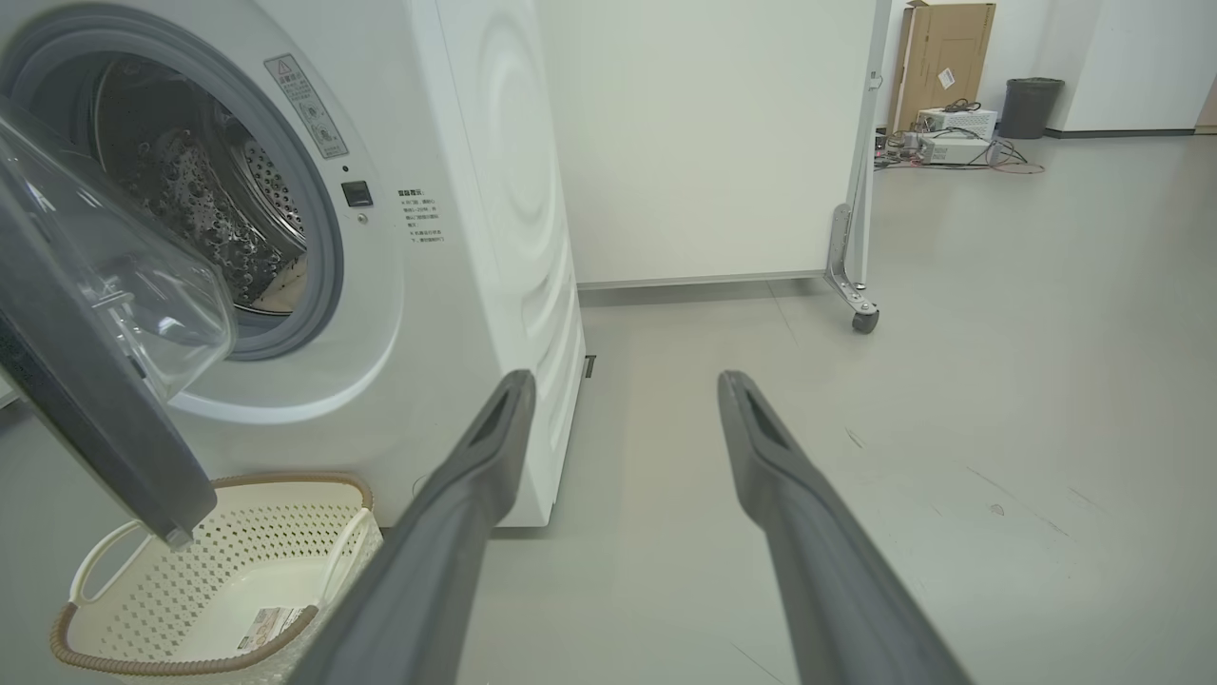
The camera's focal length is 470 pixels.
Seen from the camera, the offset of the cardboard box seen at (944, 29) from the basket seen at (209, 612) is 226.2 cm right, 209.7 cm up and 175.4 cm forward.
Carrying the dark bin seen at (1033, 93) to the basket seen at (209, 612) means a horizontal move to the left in the frame.
Moving the washing machine seen at (323, 131) over to the dark bin seen at (1033, 93) requires a horizontal shift in the frame to the right.
versus the washing machine seen at (323, 131), the cardboard box seen at (944, 29) in camera depth: farther
the depth move for the basket seen at (209, 612) to reach the dark bin seen at (1033, 93), relative to the camera, is farther
The basket seen at (209, 612) is the target; the vertical direction the dark bin seen at (1033, 93) needs to travel in the image is down.
Toward the basket seen at (209, 612), the washing machine seen at (323, 131) must move in the image in this vertical direction: down.
